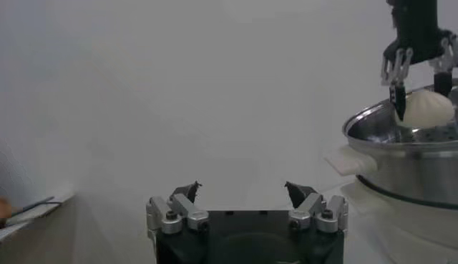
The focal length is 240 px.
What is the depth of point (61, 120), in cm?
62.0
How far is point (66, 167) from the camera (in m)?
0.646
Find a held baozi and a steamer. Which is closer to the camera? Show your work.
Held baozi: pixel (429, 107), depth ≈ 34.2 cm
Steamer: pixel (408, 154), depth ≈ 26.2 cm
Depths: 26.2 < 34.2
Answer: steamer
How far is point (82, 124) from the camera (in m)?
0.621
